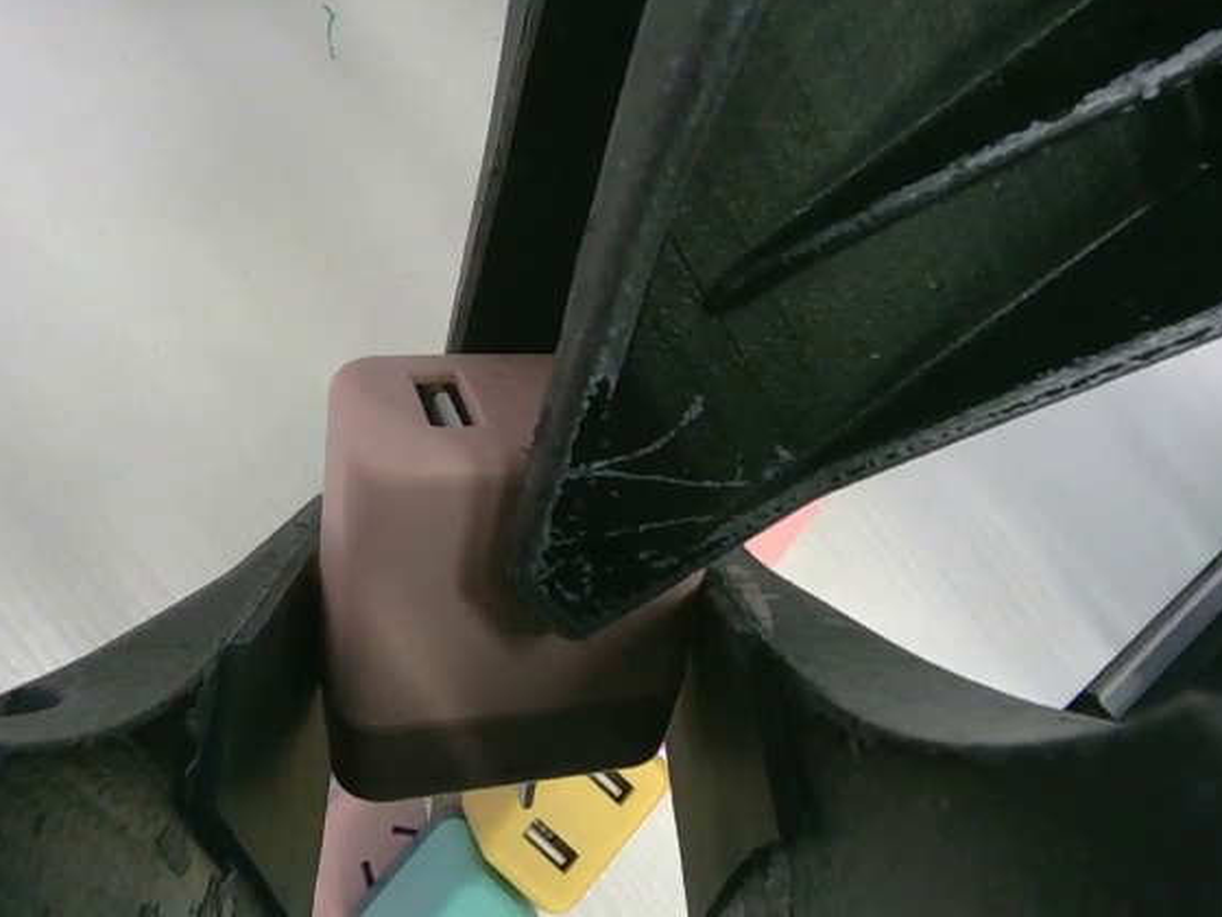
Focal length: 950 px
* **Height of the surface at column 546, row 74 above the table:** 18.0 cm.
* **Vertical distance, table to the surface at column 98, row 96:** 0.0 cm.
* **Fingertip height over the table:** 12.4 cm.
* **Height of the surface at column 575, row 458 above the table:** 19.3 cm.
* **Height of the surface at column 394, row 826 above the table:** 2.9 cm.
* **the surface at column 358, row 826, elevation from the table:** 2.8 cm.
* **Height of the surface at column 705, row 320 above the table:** 20.0 cm.
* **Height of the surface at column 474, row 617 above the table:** 17.1 cm.
